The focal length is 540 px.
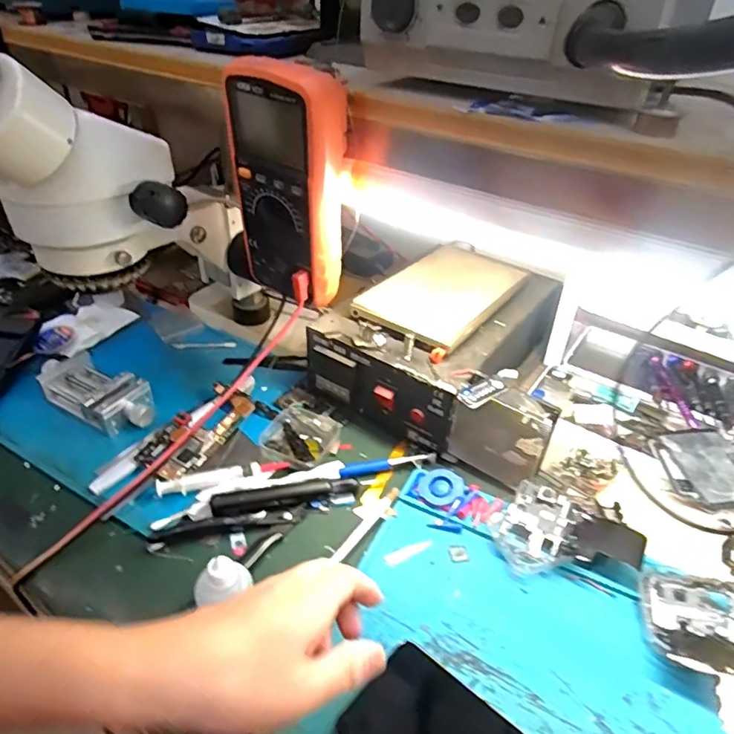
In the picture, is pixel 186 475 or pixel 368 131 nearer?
pixel 368 131

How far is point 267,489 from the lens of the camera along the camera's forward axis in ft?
1.493

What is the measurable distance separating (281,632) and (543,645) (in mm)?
201

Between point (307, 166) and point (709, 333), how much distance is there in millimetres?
426

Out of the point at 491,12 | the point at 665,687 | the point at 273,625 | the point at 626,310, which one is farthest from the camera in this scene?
the point at 626,310

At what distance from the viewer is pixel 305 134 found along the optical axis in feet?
1.205

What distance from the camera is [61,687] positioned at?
227 mm

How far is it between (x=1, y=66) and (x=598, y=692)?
0.547 meters

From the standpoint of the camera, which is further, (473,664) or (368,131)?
(368,131)

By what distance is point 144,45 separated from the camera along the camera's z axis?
19.89 inches

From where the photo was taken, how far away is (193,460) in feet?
1.606

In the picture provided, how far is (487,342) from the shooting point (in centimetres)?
52.0

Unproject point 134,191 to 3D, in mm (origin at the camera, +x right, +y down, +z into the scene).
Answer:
(-181, -136, 420)

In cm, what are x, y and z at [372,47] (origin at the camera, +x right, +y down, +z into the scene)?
(0.4, -22.3, 37.8)

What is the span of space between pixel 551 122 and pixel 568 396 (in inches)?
13.08

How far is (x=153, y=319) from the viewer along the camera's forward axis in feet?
2.232

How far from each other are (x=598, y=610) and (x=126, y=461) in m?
0.403

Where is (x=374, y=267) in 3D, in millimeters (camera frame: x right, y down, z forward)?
(11, -136, 739)

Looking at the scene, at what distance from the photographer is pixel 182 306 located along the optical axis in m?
0.695

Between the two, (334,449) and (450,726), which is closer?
(334,449)

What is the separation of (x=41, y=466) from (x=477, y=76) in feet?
1.566

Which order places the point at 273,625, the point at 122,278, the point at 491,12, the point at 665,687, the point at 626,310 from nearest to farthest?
the point at 273,625 < the point at 491,12 < the point at 665,687 < the point at 122,278 < the point at 626,310

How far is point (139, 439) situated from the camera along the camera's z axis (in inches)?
20.15
